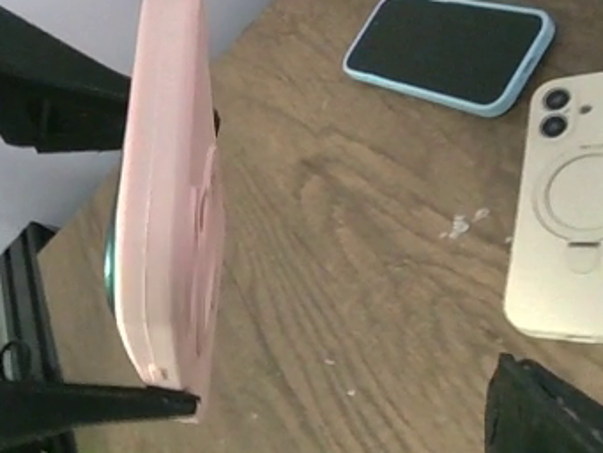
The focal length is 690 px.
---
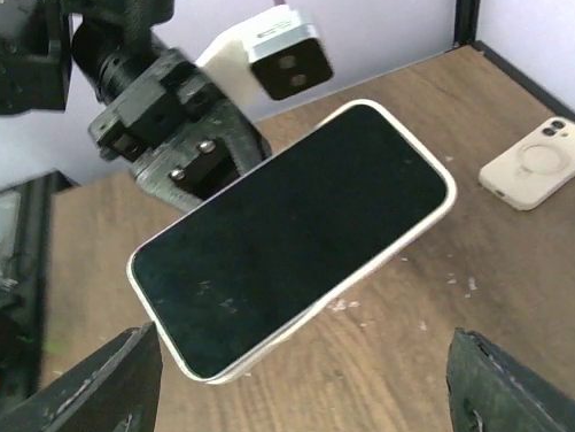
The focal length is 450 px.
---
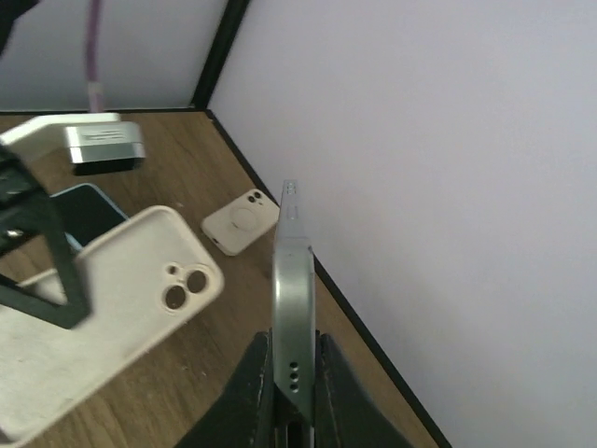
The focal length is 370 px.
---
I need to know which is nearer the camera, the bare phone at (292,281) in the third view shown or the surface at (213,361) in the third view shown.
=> bare phone at (292,281) in the third view shown
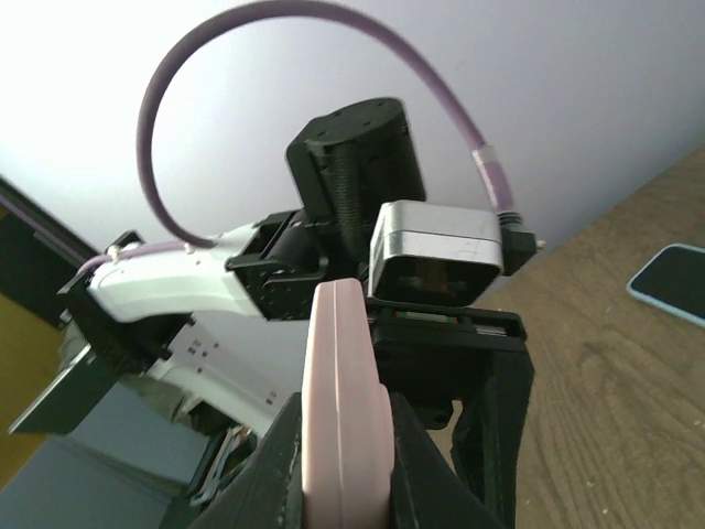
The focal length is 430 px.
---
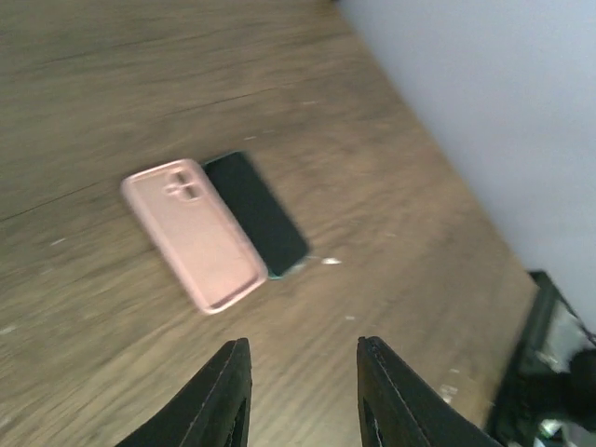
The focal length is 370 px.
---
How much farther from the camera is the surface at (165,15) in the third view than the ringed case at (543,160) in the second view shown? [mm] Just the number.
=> 85
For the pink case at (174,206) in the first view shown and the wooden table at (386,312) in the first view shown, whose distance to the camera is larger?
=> wooden table
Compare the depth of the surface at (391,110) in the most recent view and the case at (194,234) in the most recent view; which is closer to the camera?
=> case at (194,234) in the most recent view
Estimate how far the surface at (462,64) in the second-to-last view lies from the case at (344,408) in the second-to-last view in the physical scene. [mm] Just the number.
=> 652
